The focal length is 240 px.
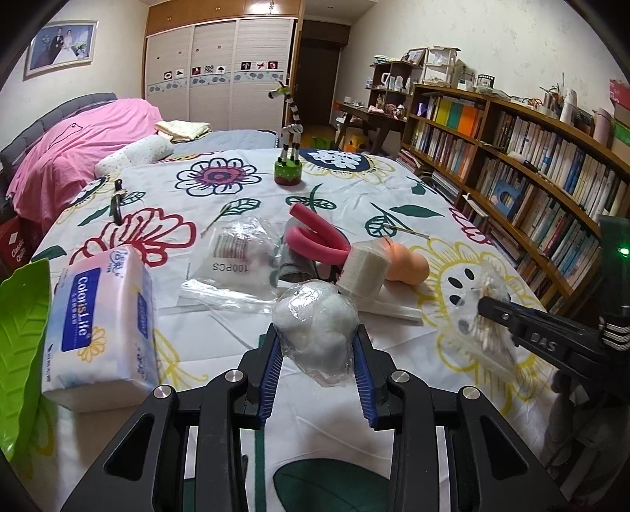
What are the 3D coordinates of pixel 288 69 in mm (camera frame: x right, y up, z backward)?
(-392, 2805, -2589)

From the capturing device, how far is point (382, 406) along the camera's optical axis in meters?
0.07

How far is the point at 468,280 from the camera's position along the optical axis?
26.6cm

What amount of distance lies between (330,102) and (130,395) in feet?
18.37

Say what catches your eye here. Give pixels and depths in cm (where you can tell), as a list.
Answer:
- swab bag (490,327): 16.9 cm
- flowered bedspread (221,354): 16.3 cm
- green tray (19,347)
- pink foam curler (315,236): 22.8 cm
- tissue pack (98,319)

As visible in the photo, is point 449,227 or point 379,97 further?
point 379,97

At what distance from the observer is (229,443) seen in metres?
0.05

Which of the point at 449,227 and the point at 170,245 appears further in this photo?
the point at 449,227

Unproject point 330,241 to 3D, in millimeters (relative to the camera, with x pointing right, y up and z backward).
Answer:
(14, 24, -230)

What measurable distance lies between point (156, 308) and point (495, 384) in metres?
0.32

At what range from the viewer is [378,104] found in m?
2.11

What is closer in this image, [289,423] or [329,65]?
[289,423]

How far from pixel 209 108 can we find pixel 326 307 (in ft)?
12.72

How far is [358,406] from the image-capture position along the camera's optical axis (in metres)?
0.15

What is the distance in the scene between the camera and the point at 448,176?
1165 mm

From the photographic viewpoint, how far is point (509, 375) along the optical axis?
0.16 metres

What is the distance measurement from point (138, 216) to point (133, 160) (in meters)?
1.33

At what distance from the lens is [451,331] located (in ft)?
0.68
